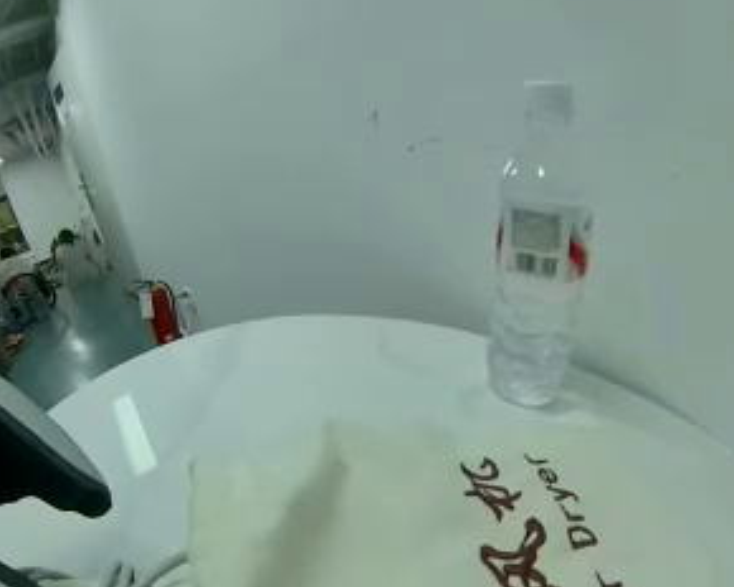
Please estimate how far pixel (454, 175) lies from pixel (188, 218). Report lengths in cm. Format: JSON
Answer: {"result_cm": 103}
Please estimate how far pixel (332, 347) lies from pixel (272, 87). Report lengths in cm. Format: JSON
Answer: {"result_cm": 47}
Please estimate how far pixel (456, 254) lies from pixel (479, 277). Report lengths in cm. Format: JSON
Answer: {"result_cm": 4}
